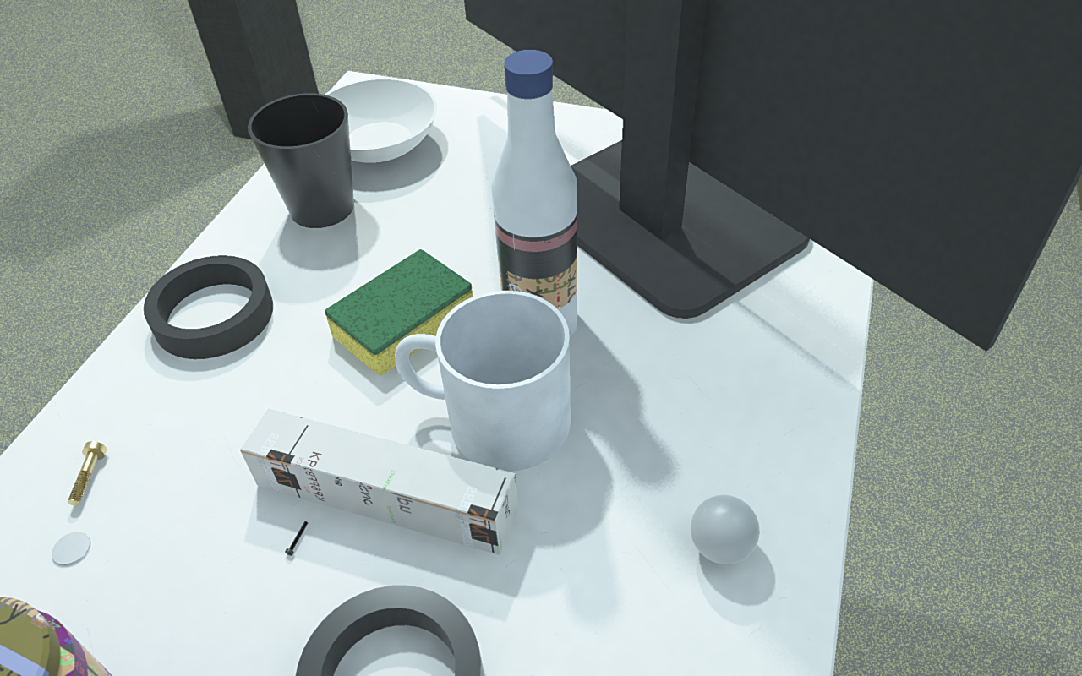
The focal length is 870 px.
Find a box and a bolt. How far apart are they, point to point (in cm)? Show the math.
Box: pixel (384, 480), depth ≈ 55.4 cm
Bolt: pixel (86, 470), depth ≈ 60.8 cm
Difference in the image plane ≈ 21.8 cm
Depth difference = 60.8 - 55.4 = 5.4 cm
Straight-line distance = sqrt(difference in the image plane^2 + depth difference^2) = sqrt(21.8^2 + 5.4^2) = 22.5 cm
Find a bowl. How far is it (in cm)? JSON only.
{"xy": [385, 117], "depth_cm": 90.7}
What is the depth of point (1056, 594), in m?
1.225
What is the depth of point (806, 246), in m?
0.753
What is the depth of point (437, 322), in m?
0.687
